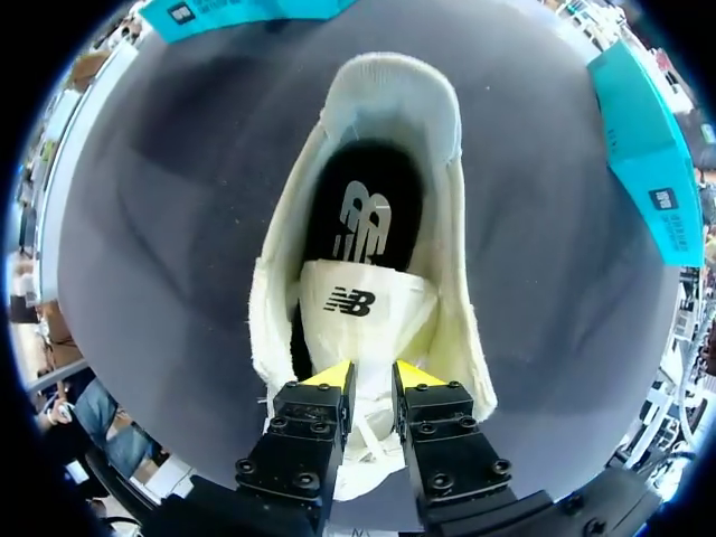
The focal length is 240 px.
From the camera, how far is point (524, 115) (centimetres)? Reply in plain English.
Depth: 16.8 centimetres.
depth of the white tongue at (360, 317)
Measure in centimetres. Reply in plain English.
About 10.1 centimetres from the camera.
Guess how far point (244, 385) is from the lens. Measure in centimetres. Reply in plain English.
The depth is 17.6 centimetres.
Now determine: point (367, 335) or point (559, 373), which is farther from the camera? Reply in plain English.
The farther one is point (559, 373).
